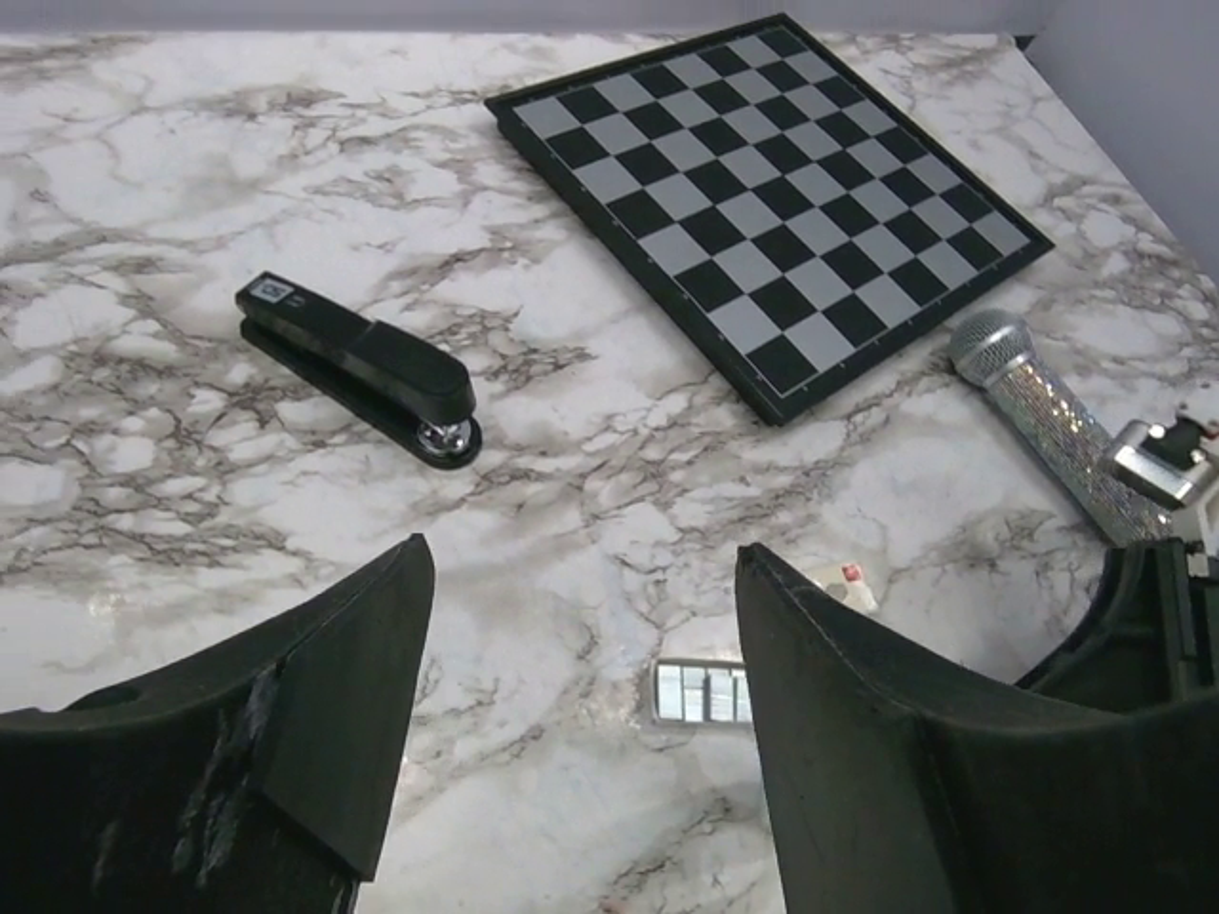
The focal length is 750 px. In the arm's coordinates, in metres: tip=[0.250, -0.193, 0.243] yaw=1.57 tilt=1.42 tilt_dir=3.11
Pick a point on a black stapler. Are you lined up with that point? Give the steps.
Black stapler: at (404, 385)
Where the gripper would land, going straight down: (502, 758)
Gap right in the picture: about -0.064 m
Gap up in the picture: about 0.160 m
Picture right, in the arm's axes = (cos(yaw), sin(yaw)) = (cos(1.57), sin(1.57)) = (0.001, 1.000)
Picture up, in the arm's axes = (-sin(yaw), cos(yaw)) = (-1.000, 0.001)
Move = gap right * picture right + gap up * picture up = -0.064 * (0.001, 1.000) + 0.160 * (-1.000, 0.001) = (-0.160, -0.064) m
Target = tip + move = (0.250, -0.193) + (-0.160, -0.064) = (0.090, -0.257) m
Length of the move = sqrt((-0.160)^2 + (-0.064)^2) = 0.172 m
Lined up (within 0.02 m)? 0.172 >= 0.02, so no
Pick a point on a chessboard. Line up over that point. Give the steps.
Chessboard: at (793, 219)
Where the gripper would land, going straight down: (502, 758)
Gap right in the picture: about 0.174 m
Gap up in the picture: about 0.359 m
Picture right, in the arm's axes = (cos(yaw), sin(yaw)) = (cos(1.57), sin(1.57)) = (0.001, 1.000)
Picture up, in the arm's axes = (-sin(yaw), cos(yaw)) = (-1.000, 0.001)
Move = gap right * picture right + gap up * picture up = 0.174 * (0.001, 1.000) + 0.359 * (-1.000, 0.001) = (-0.359, 0.174) m
Target = tip + move = (0.250, -0.193) + (-0.359, 0.174) = (-0.109, -0.019) m
Length of the move = sqrt((-0.359)^2 + 0.174^2) = 0.399 m
Lined up to begin with (within 0.02 m)? 0.399 >= 0.02, so no
